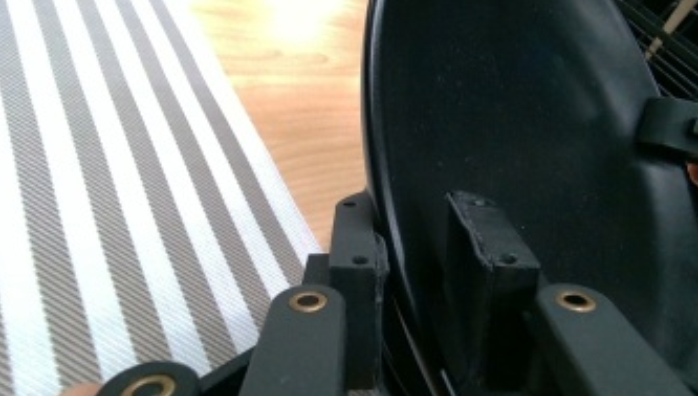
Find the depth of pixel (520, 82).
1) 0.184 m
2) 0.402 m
1) 0.184 m
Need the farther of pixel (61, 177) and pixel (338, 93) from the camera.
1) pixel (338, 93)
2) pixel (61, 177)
1) pixel (338, 93)
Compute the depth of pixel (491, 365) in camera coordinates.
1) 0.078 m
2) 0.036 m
1) 0.078 m
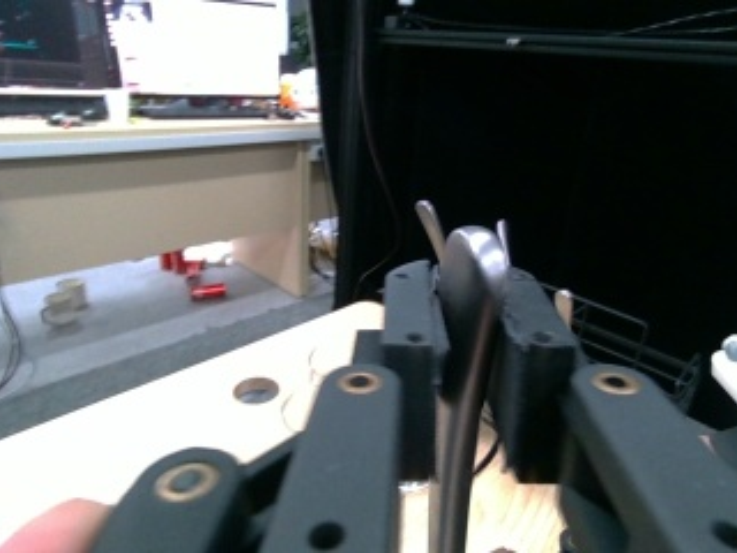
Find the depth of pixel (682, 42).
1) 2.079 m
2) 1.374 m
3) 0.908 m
3) 0.908 m
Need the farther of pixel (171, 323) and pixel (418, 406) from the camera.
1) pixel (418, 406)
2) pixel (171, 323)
2) pixel (171, 323)
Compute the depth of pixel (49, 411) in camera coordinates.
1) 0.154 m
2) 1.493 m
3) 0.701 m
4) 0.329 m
2) 1.493 m
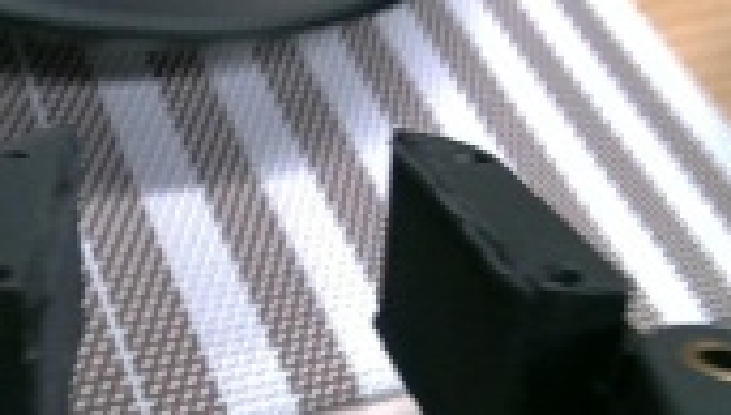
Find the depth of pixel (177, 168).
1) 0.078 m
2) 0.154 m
2) 0.154 m
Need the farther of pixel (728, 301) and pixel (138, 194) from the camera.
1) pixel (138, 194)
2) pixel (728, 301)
2) pixel (728, 301)
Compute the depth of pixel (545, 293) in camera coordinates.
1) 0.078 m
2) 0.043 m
1) 0.078 m
